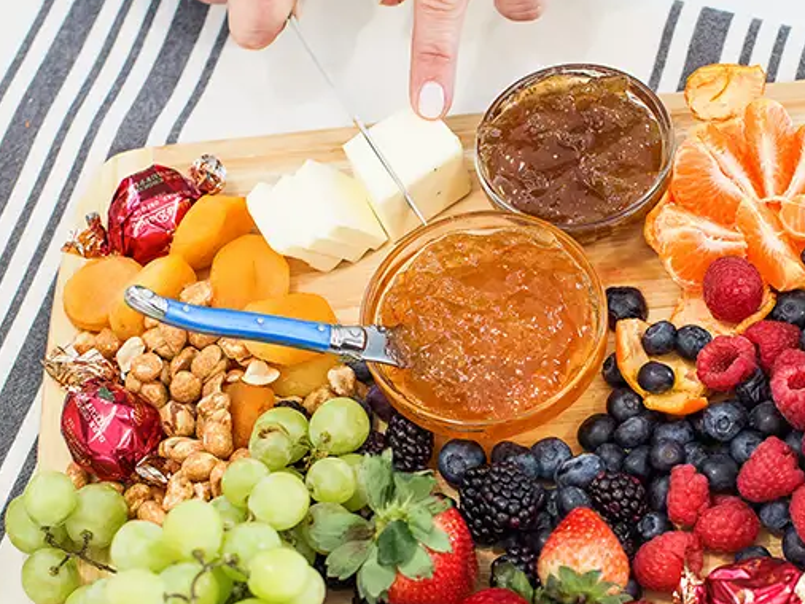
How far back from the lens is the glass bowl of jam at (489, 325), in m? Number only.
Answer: 0.759
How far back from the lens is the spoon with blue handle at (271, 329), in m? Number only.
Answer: 0.732
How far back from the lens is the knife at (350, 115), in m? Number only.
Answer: 0.831
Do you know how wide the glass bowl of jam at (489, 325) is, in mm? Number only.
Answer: 86
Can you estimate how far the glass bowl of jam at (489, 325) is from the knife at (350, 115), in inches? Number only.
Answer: 4.9
